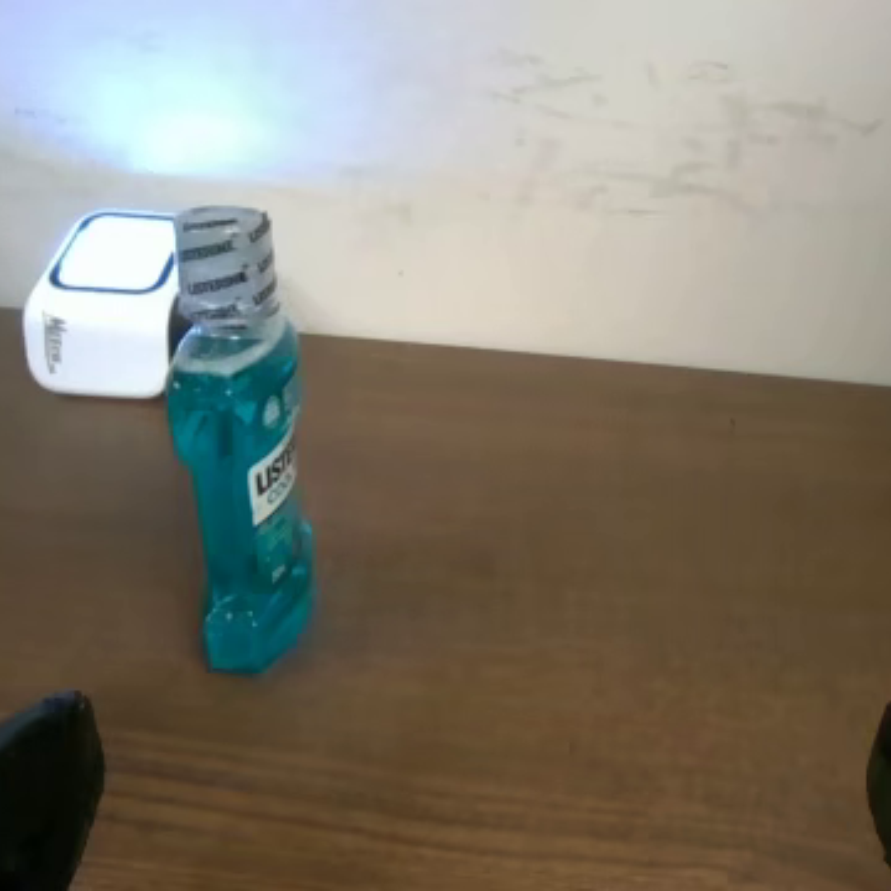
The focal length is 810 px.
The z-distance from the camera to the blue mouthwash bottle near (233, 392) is 27 centimetres.
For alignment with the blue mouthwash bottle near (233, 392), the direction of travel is left.
